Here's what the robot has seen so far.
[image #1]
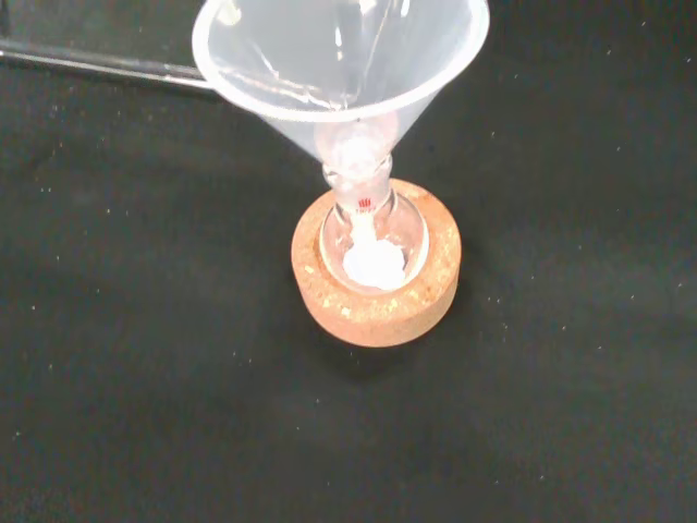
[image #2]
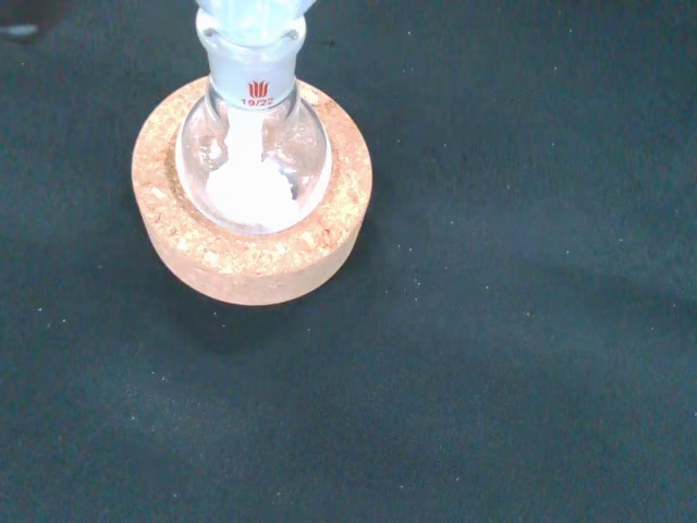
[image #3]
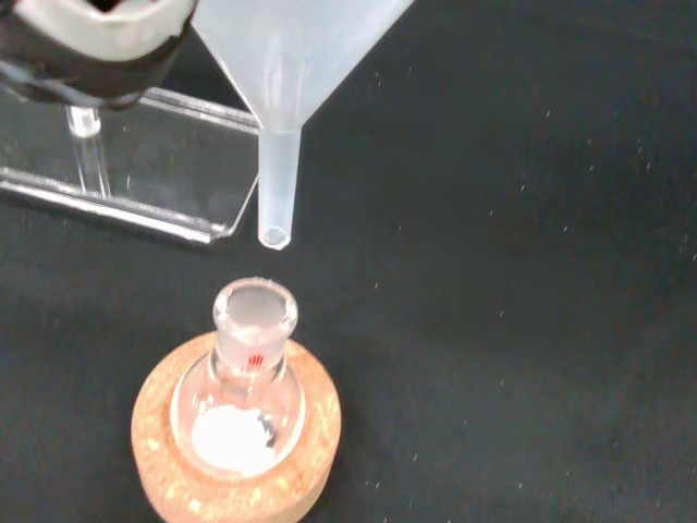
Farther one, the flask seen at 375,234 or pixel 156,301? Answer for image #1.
Farther: pixel 156,301
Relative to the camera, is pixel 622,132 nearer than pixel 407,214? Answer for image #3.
no
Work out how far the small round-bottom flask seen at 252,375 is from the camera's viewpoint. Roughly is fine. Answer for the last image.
About 22cm from the camera.
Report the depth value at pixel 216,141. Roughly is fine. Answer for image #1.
Somewhere near 39cm.
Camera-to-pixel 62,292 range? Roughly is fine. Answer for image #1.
Around 34cm.
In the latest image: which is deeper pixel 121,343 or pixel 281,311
Pixel 121,343 is the farther one.
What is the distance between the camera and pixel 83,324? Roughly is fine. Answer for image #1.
Pixel 83,324 sits about 33cm away.
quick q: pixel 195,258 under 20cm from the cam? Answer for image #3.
no
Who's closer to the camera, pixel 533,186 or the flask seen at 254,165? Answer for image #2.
The flask seen at 254,165 is nearer.
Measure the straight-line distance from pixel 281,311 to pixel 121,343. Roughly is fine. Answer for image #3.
Estimated: 12cm.
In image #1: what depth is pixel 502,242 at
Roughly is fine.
Roughly 34cm from the viewpoint.
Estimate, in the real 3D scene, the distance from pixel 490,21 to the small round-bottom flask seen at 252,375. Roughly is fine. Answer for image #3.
About 41cm.
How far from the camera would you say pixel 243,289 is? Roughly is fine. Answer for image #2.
22cm from the camera.
